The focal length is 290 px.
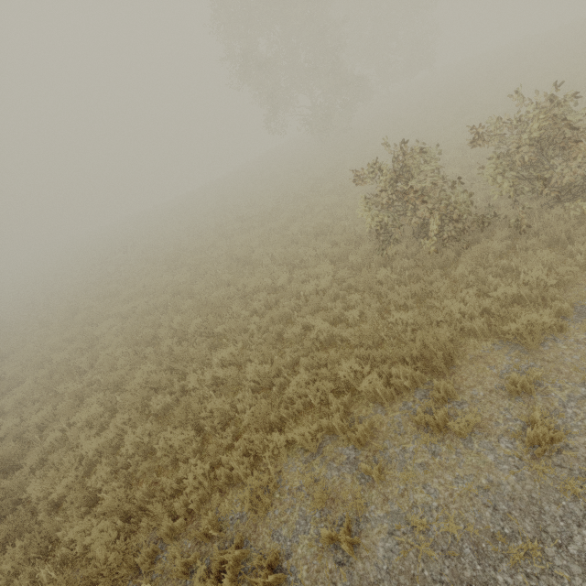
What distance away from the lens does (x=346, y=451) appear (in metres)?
4.62

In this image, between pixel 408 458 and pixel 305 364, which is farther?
pixel 305 364

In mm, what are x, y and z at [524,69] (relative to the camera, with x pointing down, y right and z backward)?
(-15687, 16200, -20531)

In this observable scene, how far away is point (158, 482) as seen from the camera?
5738 millimetres

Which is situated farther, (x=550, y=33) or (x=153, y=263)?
(x=550, y=33)

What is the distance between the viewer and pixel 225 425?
6223mm

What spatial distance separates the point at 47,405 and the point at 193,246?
33.9 feet

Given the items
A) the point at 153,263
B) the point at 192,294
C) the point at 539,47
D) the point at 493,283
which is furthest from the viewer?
the point at 539,47

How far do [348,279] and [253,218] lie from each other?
1119 cm

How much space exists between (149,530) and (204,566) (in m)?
1.77

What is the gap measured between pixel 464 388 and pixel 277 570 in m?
3.68

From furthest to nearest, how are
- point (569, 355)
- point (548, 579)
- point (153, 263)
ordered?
point (153, 263)
point (569, 355)
point (548, 579)

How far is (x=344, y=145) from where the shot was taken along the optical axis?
2236 cm

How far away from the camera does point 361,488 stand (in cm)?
412

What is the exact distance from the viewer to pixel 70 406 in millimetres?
8469

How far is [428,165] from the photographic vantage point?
778 centimetres

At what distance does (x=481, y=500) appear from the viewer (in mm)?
3516

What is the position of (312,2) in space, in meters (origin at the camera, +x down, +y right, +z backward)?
(-21.70, 1.47, -21.88)

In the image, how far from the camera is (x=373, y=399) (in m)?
5.22

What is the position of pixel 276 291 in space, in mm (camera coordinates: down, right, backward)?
(-47, -575, -9938)
